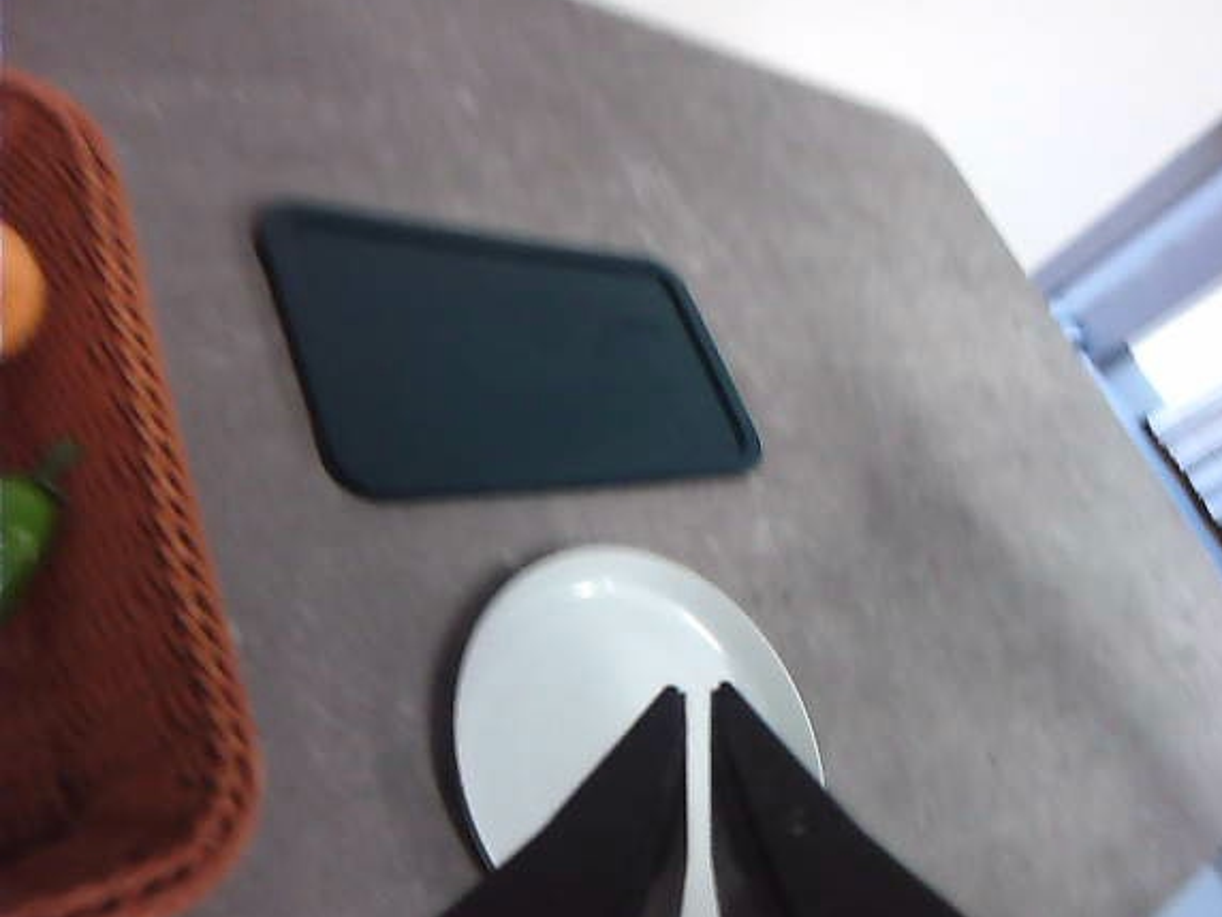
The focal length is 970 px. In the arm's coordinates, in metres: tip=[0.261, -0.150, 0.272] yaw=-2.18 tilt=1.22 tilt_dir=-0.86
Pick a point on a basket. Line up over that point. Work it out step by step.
Basket: pixel (131, 766)
Going straight down, the gripper lands: below the image
Error right in the image ≈ -0.054 m
Error up in the image ≈ 0.070 m
Image right, in the arm's axes = (cos(yaw), sin(yaw)) = (cos(-2.18), sin(-2.18)) = (-0.572, -0.820)
Image up, in the arm's axes = (-sin(yaw), cos(yaw)) = (0.820, -0.572)
Move = error right × image right + error up × image up = -0.054 × (-0.572, -0.820) + 0.070 × (0.820, -0.572) = (0.088, 0.004) m
Target = tip + move = (0.261, -0.150) + (0.088, 0.004) = (0.349, -0.146) m
Distance to move = √(0.088² + 0.004²) = 0.088 m
Lined up already (within 0.02 m)? 0.088 ≥ 0.02, so no
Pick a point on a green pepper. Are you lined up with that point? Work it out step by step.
Green pepper: pixel (30, 499)
Going straight down, the gripper lands: below the image
Error right in the image ≈ -0.110 m
Error up in the image ≈ 0.133 m
Image right, in the arm's axes = (cos(yaw), sin(yaw)) = (cos(-2.18), sin(-2.18)) = (-0.572, -0.820)
Image up, in the arm's axes = (-sin(yaw), cos(yaw)) = (0.820, -0.572)
Move = error right × image right + error up × image up = -0.110 × (-0.572, -0.820) + 0.133 × (0.820, -0.572) = (0.172, 0.014) m
Target = tip + move = (0.261, -0.150) + (0.172, 0.014) = (0.433, -0.136) m
Distance to move = √(0.172² + 0.014²) = 0.173 m
Lined up (within 0.02 m)? 0.173 ≥ 0.02, so no
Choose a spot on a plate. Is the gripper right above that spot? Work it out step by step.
Plate: pixel (601, 627)
Going straight down, the gripper lands: below the image
Error right in the image ≈ 0.103 m
Error up in the image ≈ 0.199 m
Image right, in the arm's axes = (cos(yaw), sin(yaw)) = (cos(-2.18), sin(-2.18)) = (-0.572, -0.820)
Image up, in the arm's axes = (-sin(yaw), cos(yaw)) = (0.820, -0.572)
Move = error right × image right + error up × image up = 0.103 × (-0.572, -0.820) + 0.199 × (0.820, -0.572) = (0.104, -0.198) m
Target = tip + move = (0.261, -0.150) + (0.104, -0.198) = (0.365, -0.348) m
Distance to move = √(0.104² + (-0.198)²) = 0.224 m
Lined up (within 0.02 m)? 0.224 ≥ 0.02, so no
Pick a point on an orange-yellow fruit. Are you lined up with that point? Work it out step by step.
Orange-yellow fruit: pixel (22, 276)
Going straight down, the gripper lands: below the image
Error right in the image ≈ -0.143 m
Error up in the image ≈ 0.199 m
Image right, in the arm's axes = (cos(yaw), sin(yaw)) = (cos(-2.18), sin(-2.18)) = (-0.572, -0.820)
Image up, in the arm's axes = (-sin(yaw), cos(yaw)) = (0.820, -0.572)
Move = error right × image right + error up × image up = -0.143 × (-0.572, -0.820) + 0.199 × (0.820, -0.572) = (0.245, 0.003) m
Target = tip + move = (0.261, -0.150) + (0.245, 0.003) = (0.506, -0.147) m
Distance to move = √(0.245² + 0.003²) = 0.245 m
Lined up (within 0.02 m)? 0.245 ≥ 0.02, so no
